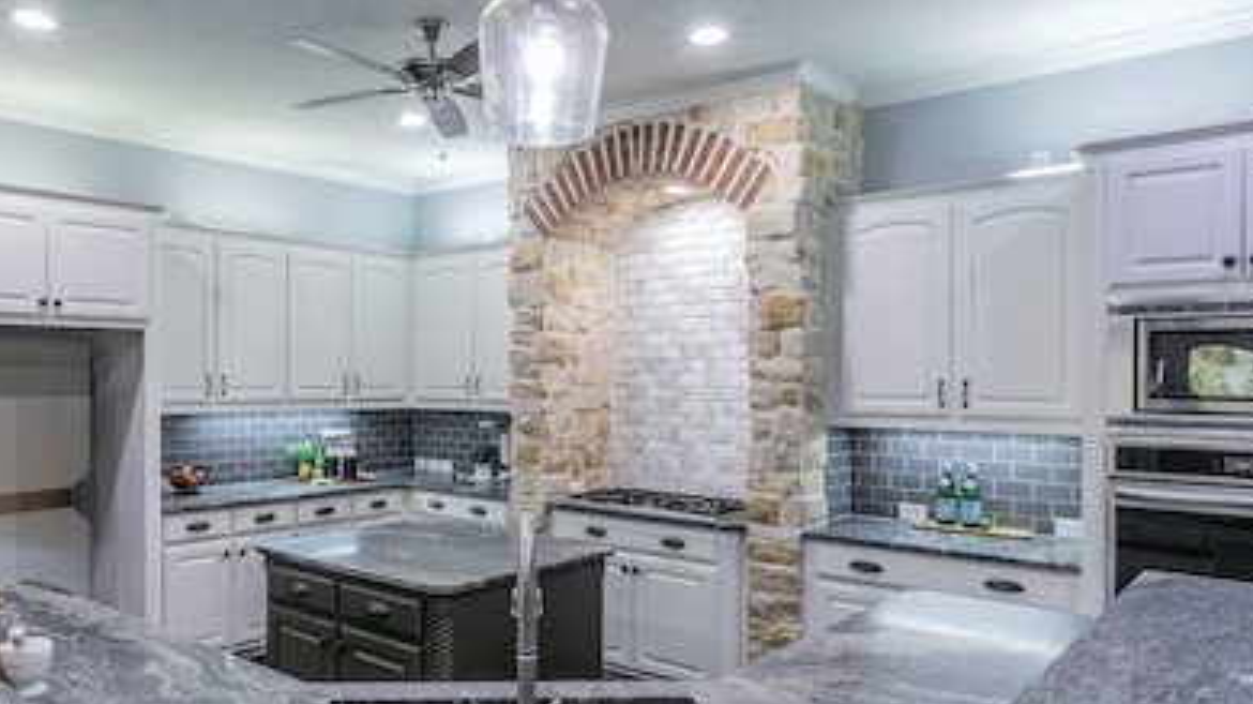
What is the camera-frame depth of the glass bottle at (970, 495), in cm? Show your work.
Edges: (968, 464), (974, 527)
Real size across the view ≈ 27.1 cm
Size in the image = sqrt((974 - 968)^2 + (527 - 464)^2) = 63 px
Focal length ≈ 970 px
Depth = focal length * real size / size in the image = 970 * 27.1 / 63 = 417.3 cm
